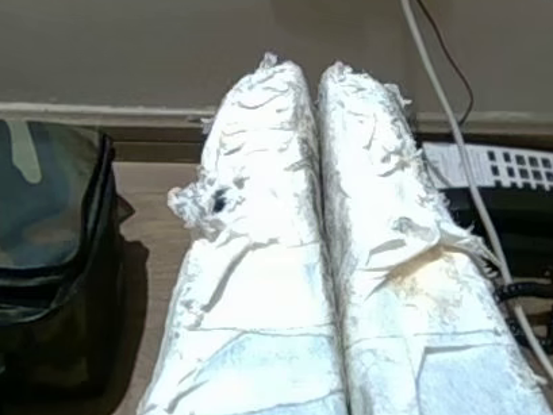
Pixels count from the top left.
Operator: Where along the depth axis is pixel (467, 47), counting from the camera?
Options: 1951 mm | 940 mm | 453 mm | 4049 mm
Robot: 940 mm
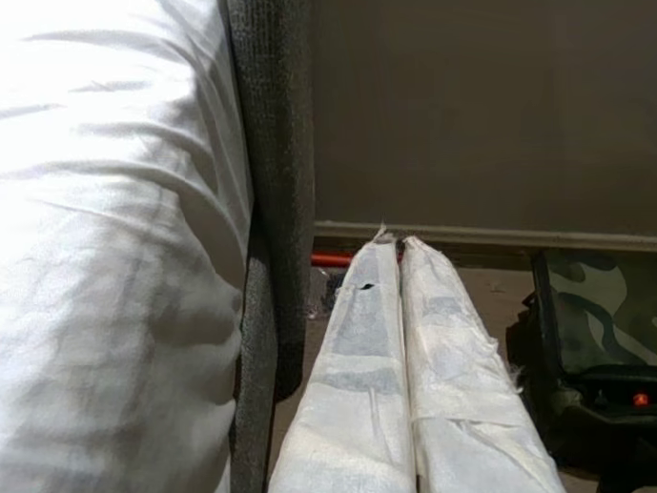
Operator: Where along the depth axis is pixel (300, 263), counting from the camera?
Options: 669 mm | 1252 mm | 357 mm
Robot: 669 mm
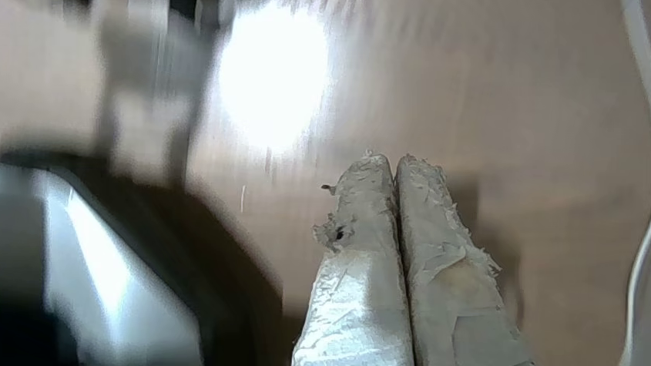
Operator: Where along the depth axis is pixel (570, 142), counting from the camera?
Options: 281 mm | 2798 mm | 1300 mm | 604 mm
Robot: 604 mm
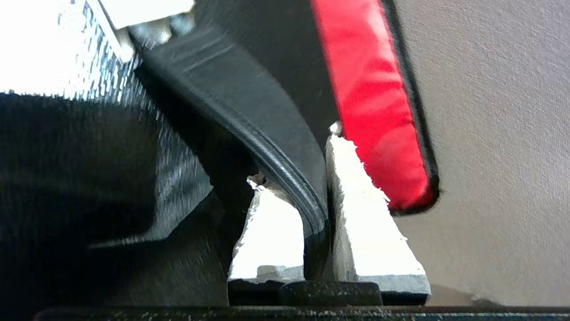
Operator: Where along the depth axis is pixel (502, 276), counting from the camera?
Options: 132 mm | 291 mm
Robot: 291 mm
